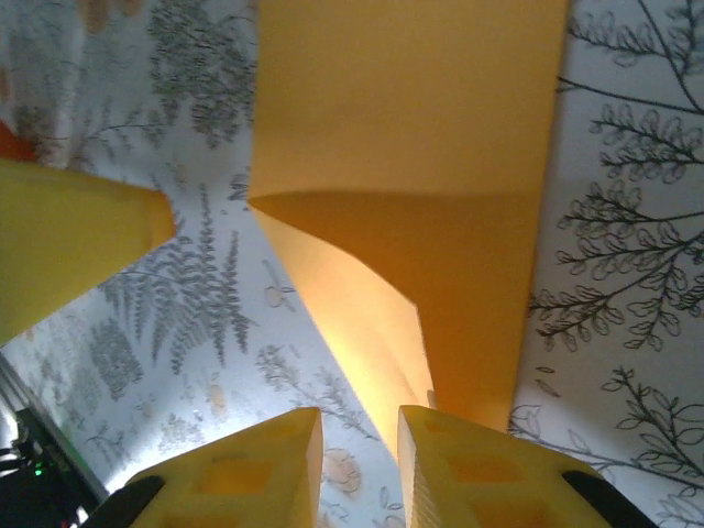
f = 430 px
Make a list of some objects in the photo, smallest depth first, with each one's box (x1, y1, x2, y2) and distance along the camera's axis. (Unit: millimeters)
- yellow object: [0, 160, 174, 344], 85 mm
- yellow object: [250, 0, 566, 451], 115 mm

